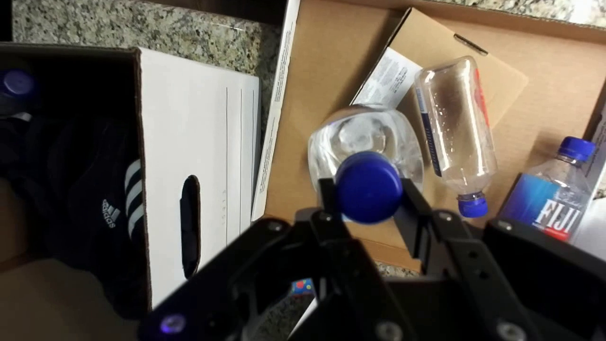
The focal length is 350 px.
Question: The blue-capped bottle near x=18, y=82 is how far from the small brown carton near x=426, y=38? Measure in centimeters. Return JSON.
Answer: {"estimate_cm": 45}

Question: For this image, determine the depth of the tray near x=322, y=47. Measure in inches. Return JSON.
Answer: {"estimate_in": 18}

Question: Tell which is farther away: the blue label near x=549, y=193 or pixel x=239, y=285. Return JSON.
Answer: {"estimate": "blue label near x=549, y=193"}

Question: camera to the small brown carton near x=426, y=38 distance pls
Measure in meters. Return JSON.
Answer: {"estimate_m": 0.41}

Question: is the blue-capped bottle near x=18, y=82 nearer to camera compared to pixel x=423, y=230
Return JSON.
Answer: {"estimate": false}

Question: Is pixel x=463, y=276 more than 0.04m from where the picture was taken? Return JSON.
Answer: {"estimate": true}

